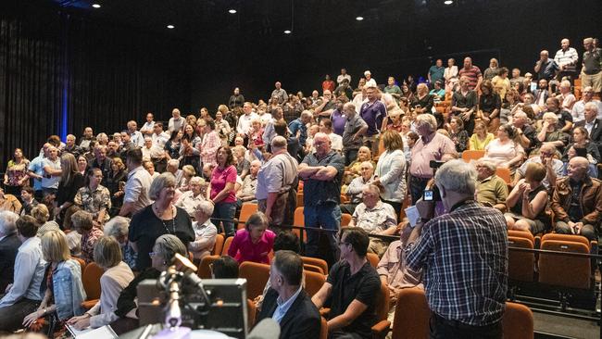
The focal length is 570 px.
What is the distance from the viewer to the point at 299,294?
118 inches

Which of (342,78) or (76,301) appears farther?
(342,78)

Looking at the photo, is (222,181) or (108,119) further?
(108,119)

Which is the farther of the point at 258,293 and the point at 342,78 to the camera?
the point at 342,78

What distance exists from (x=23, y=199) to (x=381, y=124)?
560 centimetres

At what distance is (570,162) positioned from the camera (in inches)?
215

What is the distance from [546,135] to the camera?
7.75 m

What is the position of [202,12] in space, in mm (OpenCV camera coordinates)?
(-2627, -4180, 15094)

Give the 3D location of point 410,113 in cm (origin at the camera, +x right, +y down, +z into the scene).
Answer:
(207, -106, 1070)

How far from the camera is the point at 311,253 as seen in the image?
16.6ft

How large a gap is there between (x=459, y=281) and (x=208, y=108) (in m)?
15.7

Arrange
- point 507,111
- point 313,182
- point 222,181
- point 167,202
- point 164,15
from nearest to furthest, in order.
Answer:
point 167,202 < point 313,182 < point 222,181 < point 507,111 < point 164,15

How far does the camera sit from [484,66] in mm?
15289

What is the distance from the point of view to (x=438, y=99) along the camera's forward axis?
12.1 meters

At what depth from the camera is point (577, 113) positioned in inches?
341

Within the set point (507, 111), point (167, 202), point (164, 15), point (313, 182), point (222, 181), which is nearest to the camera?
point (167, 202)

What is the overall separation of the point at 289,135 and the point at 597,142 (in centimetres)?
435

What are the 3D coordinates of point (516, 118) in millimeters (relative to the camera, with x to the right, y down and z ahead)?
(2879, -687, 7578)

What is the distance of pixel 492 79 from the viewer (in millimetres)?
11359

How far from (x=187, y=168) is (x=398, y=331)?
15.5ft

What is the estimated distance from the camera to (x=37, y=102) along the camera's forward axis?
46.3 feet

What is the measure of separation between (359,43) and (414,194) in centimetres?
1302

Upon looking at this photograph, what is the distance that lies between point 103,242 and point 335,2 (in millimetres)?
13581
